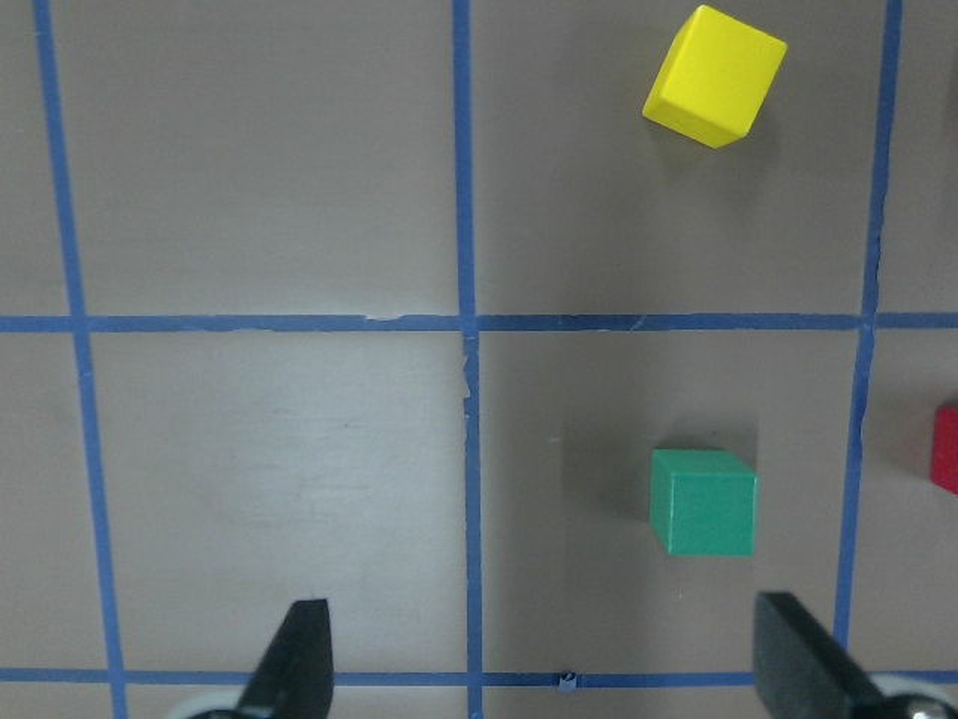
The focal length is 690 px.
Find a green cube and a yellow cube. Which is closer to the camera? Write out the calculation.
Green cube: pixel (704, 502), depth ≈ 38.5 cm
Yellow cube: pixel (720, 66), depth ≈ 34.9 cm
Depths: 34.9 < 38.5
Answer: yellow cube
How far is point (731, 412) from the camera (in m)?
0.43
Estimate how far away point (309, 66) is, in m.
0.40
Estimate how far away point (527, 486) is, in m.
0.44
